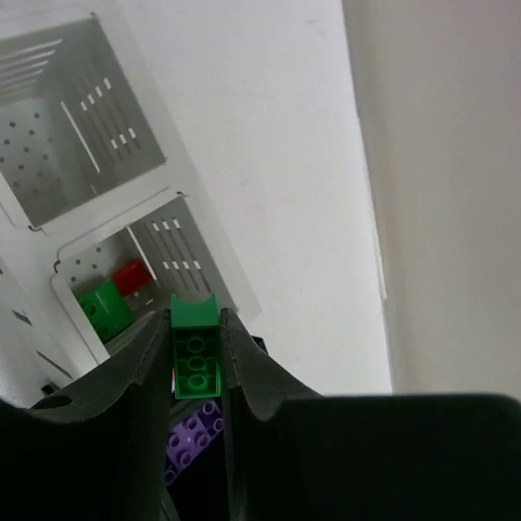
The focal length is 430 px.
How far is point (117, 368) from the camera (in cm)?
9.3
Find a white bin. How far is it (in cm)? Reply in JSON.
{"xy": [114, 119], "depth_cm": 23.6}
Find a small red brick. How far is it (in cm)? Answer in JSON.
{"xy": [132, 275], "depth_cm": 31.0}
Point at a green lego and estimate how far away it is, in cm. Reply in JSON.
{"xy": [194, 354], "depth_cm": 13.6}
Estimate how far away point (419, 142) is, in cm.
50.2
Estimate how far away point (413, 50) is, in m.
0.48
